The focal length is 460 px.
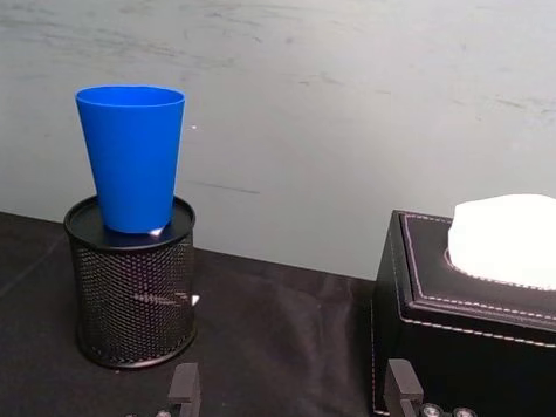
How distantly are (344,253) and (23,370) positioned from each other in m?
0.52

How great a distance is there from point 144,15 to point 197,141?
187mm

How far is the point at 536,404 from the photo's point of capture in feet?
0.85

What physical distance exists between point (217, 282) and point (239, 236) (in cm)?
35.2

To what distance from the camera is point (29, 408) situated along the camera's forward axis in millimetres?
268

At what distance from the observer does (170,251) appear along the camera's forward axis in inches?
10.82

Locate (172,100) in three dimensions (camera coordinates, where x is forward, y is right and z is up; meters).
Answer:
(0.285, -0.065, 0.067)

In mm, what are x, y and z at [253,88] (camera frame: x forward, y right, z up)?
(651, -35, 168)

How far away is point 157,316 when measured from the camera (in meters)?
0.29

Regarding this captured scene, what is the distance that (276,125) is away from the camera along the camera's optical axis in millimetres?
667

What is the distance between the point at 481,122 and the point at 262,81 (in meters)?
0.29

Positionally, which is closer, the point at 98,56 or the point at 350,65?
the point at 350,65

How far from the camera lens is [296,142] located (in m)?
0.67

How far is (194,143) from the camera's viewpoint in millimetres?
705

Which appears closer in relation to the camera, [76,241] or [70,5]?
[76,241]

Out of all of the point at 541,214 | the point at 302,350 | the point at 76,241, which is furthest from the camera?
the point at 302,350

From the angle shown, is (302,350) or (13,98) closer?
(302,350)

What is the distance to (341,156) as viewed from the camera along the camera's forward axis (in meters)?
0.67

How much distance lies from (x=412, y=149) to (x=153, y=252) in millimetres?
466

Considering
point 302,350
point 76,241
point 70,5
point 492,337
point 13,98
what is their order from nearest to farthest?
point 492,337
point 76,241
point 302,350
point 70,5
point 13,98

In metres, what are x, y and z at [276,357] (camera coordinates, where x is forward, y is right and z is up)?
(0.331, -0.001, -0.108)

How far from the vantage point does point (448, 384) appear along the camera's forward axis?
264mm

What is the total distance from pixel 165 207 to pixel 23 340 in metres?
0.15
